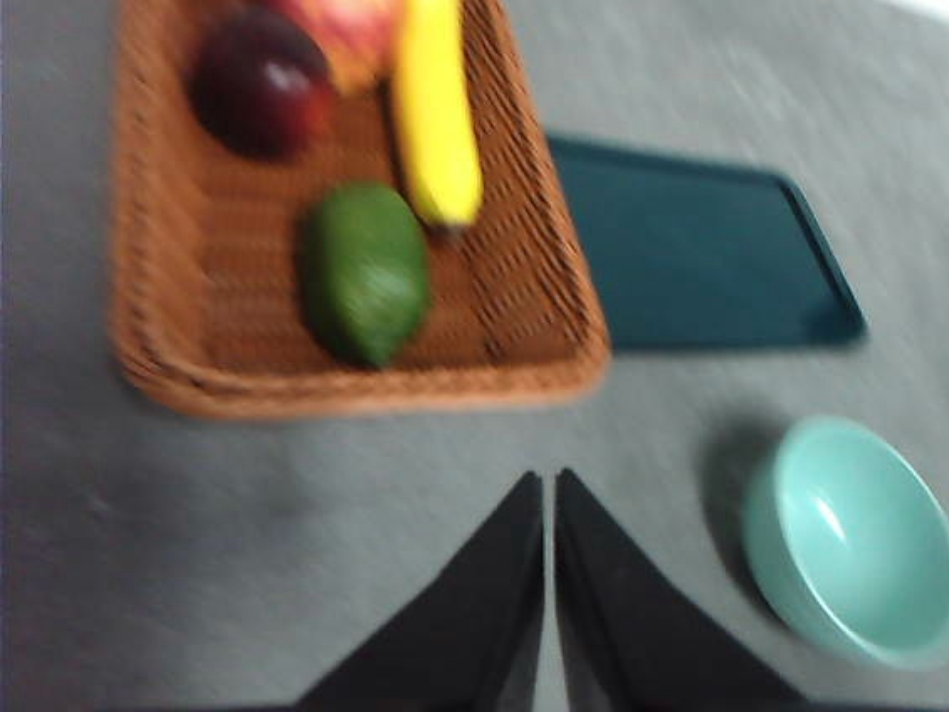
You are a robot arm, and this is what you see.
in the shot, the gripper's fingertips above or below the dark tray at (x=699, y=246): Below.
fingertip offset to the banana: Left: 6.3 centimeters, then up: 5.1 centimeters, then forward: 31.6 centimeters.
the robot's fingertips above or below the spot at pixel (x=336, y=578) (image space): Above.
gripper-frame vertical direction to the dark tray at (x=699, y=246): Down.
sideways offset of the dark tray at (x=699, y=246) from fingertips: Right: 10.1 centimeters.
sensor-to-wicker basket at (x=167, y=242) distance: 28.6 centimeters.
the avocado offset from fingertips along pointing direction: 19.1 centimeters.
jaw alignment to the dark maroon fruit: Left: 12.7 centimeters, then up: 4.8 centimeters.
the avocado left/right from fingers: Left: 7.6 centimeters.
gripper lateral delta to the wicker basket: Left: 14.4 centimeters.
